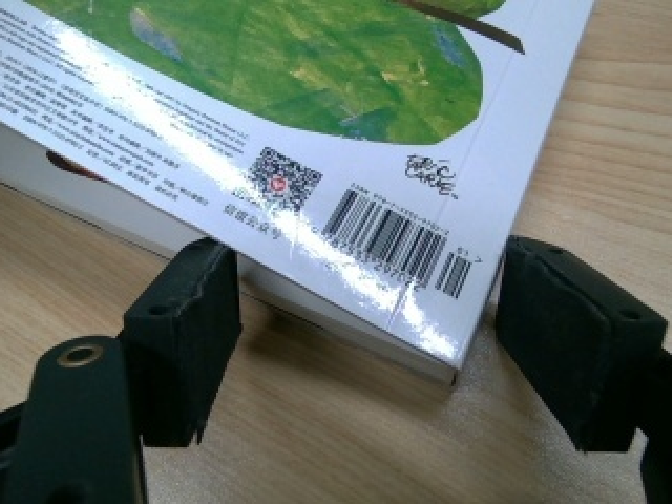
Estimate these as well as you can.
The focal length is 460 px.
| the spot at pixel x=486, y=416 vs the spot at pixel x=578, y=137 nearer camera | The spot at pixel x=486, y=416. |
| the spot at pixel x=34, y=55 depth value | 10 cm. |
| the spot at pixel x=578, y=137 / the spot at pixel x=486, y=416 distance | 9 cm. |
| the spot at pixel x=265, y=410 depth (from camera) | 10 cm. |
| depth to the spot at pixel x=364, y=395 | 10 cm. |
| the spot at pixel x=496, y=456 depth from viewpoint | 9 cm. |
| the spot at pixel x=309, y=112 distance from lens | 10 cm. |
